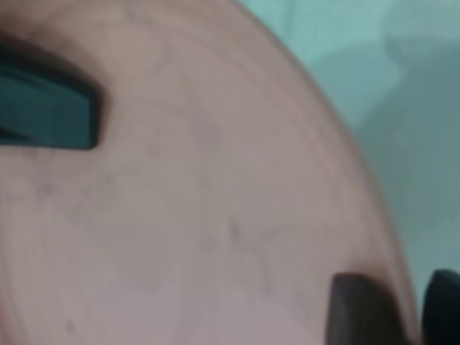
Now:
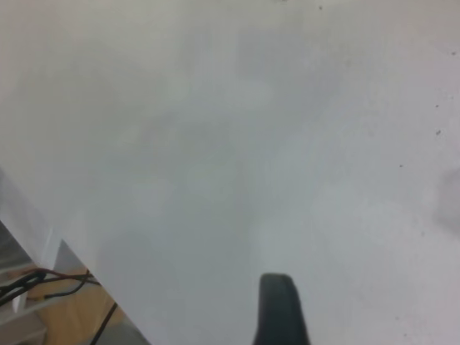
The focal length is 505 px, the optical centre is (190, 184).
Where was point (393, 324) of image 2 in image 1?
out of view
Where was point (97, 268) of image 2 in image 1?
out of view
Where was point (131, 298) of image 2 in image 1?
out of view
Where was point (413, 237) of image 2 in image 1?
out of view
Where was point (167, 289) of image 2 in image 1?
out of view
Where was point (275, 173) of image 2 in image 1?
out of view
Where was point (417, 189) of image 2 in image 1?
out of view
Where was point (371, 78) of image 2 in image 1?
out of view
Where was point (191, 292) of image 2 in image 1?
out of view
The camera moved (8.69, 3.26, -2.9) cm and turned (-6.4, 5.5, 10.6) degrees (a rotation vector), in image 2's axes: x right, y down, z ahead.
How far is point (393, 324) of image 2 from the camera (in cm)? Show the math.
Match in image 1: out of view, so can't triangulate
Estimated depth ≈ 22.2 cm
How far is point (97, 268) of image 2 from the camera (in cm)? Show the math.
Match in image 1: out of view, so can't triangulate
Estimated depth ≈ 37.2 cm
